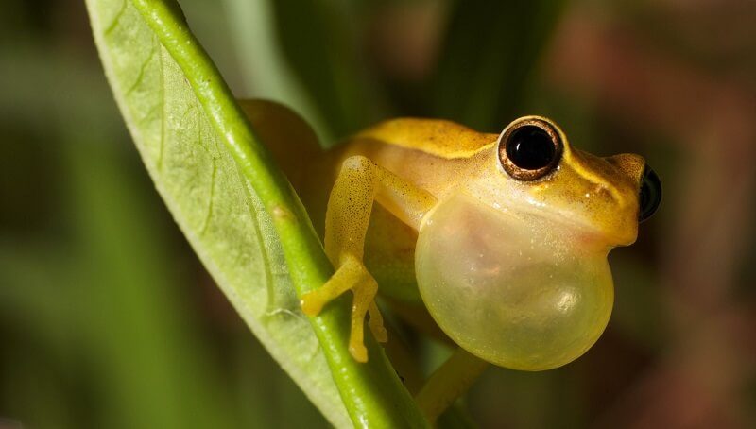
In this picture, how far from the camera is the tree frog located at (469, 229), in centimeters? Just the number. 6.3
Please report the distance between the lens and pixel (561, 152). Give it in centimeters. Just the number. 6.2
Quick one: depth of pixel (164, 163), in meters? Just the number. 0.058
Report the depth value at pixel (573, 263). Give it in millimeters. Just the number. 61
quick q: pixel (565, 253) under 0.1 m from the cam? Yes.
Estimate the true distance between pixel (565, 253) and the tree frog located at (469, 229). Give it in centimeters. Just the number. 0.5
